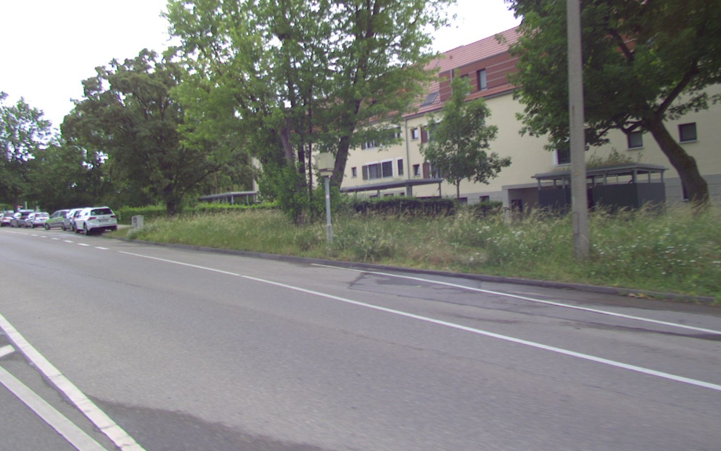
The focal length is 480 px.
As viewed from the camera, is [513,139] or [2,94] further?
[2,94]

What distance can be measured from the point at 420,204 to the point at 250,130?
10.1 meters

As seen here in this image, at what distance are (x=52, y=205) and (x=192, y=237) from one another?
6286cm

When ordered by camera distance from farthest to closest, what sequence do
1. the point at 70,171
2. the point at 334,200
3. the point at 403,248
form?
the point at 70,171 > the point at 334,200 > the point at 403,248

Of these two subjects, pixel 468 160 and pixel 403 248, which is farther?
pixel 468 160

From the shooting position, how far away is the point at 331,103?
699 inches

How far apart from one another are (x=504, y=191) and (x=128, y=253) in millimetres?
23429

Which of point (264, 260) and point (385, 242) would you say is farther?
point (264, 260)

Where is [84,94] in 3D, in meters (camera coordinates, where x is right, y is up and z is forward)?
(-15.20, 6.99, 25.70)

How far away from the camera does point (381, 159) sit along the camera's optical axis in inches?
1703

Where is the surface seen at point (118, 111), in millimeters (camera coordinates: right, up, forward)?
(-12864, 5891, 24913)

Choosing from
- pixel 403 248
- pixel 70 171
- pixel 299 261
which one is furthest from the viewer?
pixel 70 171

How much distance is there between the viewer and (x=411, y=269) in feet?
36.0

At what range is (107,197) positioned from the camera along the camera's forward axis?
5960 cm

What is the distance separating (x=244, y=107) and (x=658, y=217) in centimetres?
1572

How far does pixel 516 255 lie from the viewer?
34.0ft

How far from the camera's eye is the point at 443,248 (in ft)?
38.2

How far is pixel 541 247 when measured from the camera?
10.7 meters

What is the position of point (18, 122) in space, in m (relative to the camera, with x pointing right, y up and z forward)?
(-42.87, 12.48, 58.33)

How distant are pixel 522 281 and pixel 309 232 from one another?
971 centimetres

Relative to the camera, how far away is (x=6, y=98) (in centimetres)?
5836

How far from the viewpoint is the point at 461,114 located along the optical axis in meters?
25.1

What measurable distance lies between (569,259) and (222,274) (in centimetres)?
750
